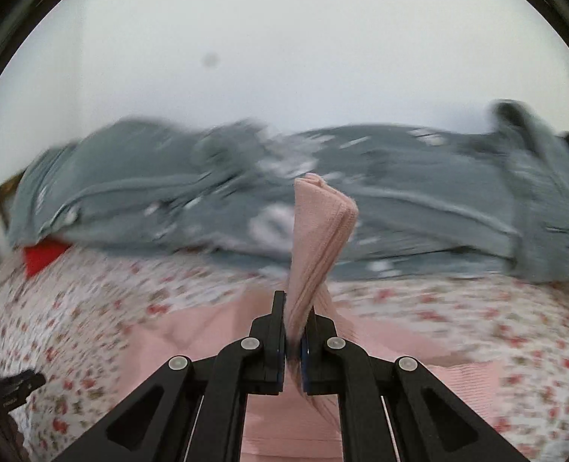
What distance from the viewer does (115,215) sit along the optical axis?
39.0 cm

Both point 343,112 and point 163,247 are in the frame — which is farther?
point 343,112

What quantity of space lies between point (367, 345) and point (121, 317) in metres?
0.379

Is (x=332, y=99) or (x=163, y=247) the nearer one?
(x=163, y=247)

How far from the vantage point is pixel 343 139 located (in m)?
0.480

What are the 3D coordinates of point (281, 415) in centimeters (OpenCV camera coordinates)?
(-0.4, 17.6, 17.1)

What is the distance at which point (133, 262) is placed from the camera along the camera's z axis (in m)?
0.446

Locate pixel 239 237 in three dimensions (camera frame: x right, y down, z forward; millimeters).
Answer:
(-71, 11, 360)

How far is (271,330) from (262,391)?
0.089 ft

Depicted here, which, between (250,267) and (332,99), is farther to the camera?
(332,99)

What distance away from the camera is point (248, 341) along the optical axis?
78mm

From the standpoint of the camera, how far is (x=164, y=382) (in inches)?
2.11

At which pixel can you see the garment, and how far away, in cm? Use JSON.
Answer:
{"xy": [198, 333], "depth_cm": 27.8}

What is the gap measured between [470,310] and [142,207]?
1.956ft

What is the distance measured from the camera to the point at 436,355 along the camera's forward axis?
20.8 cm

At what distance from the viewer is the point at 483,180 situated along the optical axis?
0.294 meters

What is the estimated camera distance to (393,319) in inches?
10.81

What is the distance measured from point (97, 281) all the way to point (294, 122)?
637 millimetres
